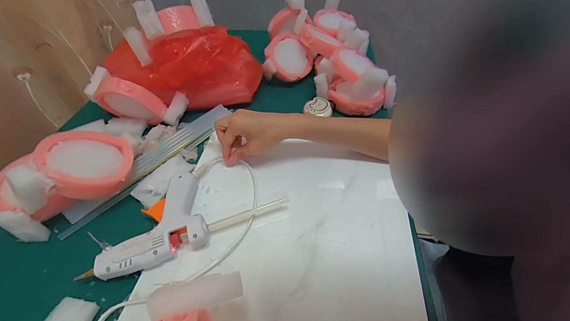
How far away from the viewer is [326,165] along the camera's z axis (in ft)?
1.25

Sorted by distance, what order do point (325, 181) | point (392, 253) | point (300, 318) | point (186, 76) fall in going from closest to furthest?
1. point (300, 318)
2. point (392, 253)
3. point (325, 181)
4. point (186, 76)

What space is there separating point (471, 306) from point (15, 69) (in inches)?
33.82

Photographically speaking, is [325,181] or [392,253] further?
[325,181]

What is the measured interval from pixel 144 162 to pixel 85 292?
0.587 feet

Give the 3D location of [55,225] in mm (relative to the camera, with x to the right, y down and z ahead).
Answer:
(-297, 83, 332)

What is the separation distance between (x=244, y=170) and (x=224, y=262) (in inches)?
5.31

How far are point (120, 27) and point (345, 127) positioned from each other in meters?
0.67

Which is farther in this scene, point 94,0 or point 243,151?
point 94,0

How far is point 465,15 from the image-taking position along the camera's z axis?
940mm

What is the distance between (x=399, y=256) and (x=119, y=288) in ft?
1.02

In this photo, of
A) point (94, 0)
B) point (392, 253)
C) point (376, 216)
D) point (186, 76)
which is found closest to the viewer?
point (392, 253)

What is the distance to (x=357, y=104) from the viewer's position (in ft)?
1.46

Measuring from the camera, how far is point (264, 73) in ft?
1.78

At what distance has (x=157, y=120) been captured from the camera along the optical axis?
17.85 inches

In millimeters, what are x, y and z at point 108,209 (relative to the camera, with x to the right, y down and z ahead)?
(-241, 67, 352)

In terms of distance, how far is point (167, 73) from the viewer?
39.8cm

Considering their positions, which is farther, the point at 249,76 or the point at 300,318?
the point at 249,76

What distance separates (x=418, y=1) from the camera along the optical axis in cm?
95.4

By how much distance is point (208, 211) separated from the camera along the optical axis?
33.5 cm

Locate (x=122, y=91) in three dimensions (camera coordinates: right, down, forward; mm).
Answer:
(-243, -103, 385)

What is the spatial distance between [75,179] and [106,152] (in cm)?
6.3

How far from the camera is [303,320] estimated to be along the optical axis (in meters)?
0.25
